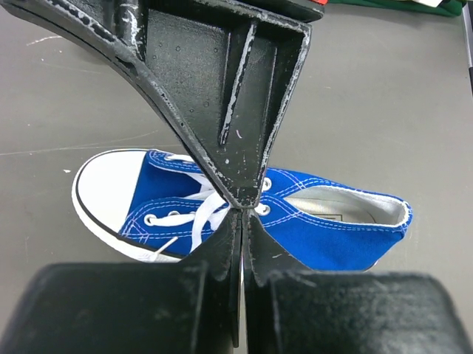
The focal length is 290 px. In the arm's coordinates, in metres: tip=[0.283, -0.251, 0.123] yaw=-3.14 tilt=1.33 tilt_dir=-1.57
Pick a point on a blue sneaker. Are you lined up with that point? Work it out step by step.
Blue sneaker: pixel (148, 202)
Spot straight below the gripper: (242, 214)
Gap right in the image ~ -0.069 m
Gap up in the image ~ 0.029 m
Image right, in the arm's axes = (cos(yaw), sin(yaw)) = (cos(-3.14), sin(-3.14)) = (-1.000, -0.002)
Image up, in the arm's axes = (-sin(yaw), cos(yaw)) = (0.002, -1.000)
Move = gap right * image right + gap up * image up = -0.069 * (-1.000, -0.002) + 0.029 * (0.002, -1.000) = (0.069, -0.029) m
New position = tip + move = (0.283, -0.251) + (0.069, -0.029) = (0.352, -0.280) m
Length of the move = sqrt(0.069**2 + (-0.029)**2) = 0.075 m
Lined up (within 0.02 m)? 0.075 >= 0.02, so no
